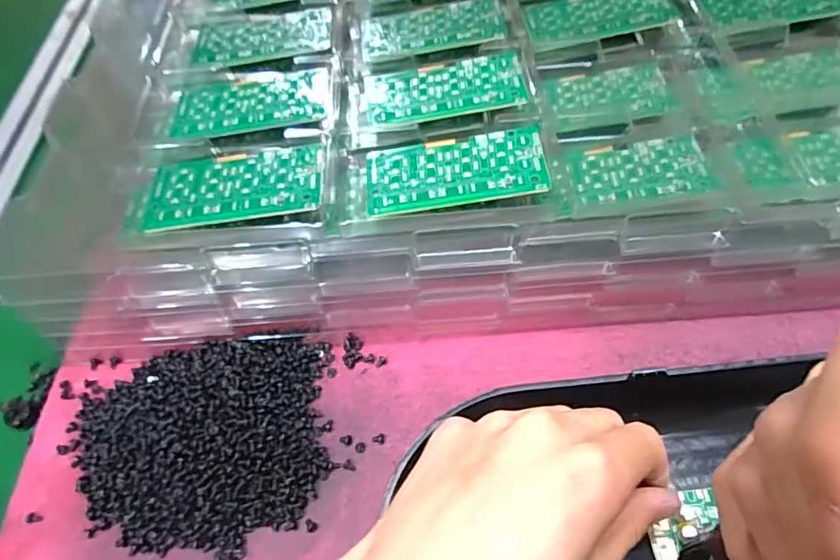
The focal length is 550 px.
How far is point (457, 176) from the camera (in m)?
0.292
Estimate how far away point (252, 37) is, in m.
0.369
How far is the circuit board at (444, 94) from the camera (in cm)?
33.0
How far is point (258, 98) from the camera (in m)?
0.328
